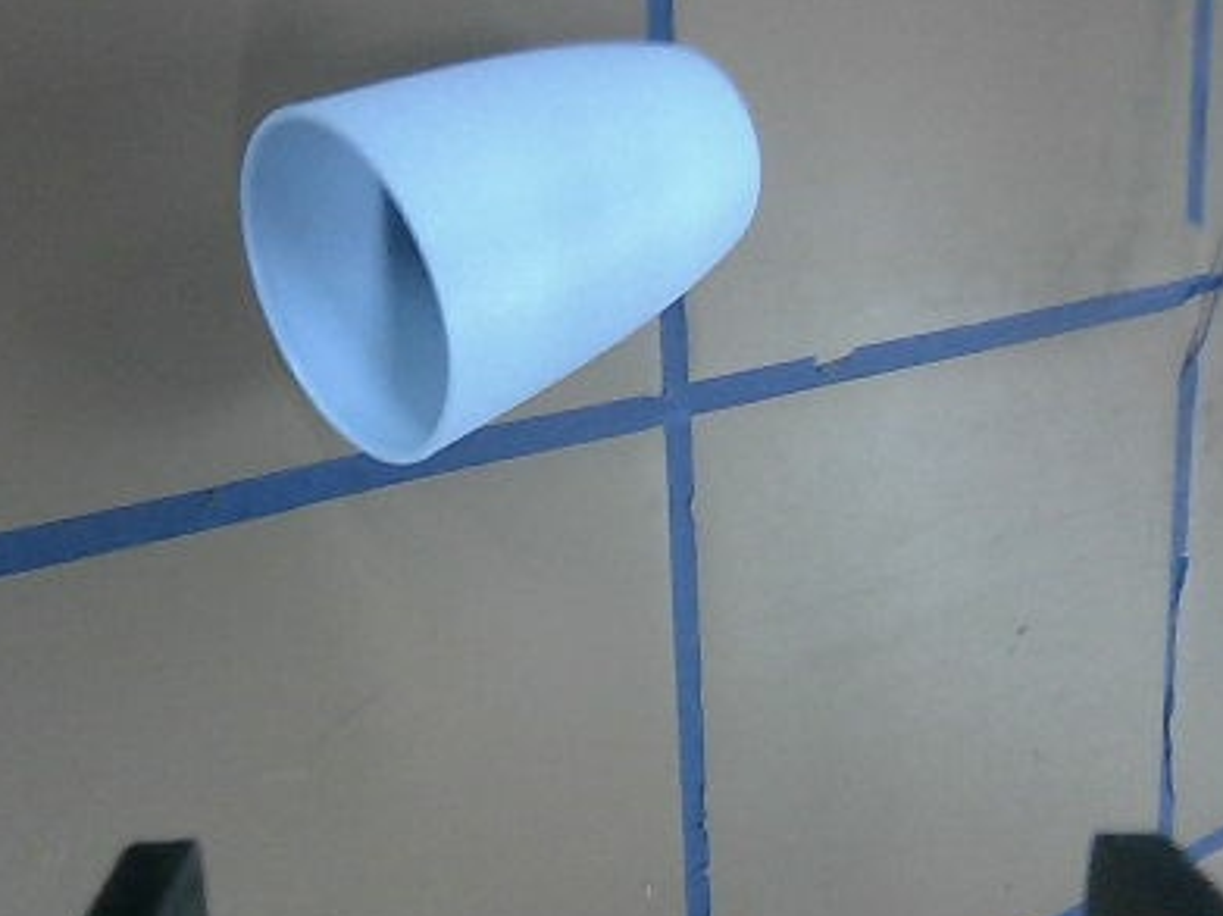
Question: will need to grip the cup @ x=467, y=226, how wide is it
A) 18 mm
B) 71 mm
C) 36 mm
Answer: B

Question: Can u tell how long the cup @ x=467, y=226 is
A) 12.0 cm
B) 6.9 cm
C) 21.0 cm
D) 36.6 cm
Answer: A

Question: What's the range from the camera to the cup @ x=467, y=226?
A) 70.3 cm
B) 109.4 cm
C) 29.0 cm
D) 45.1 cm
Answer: C

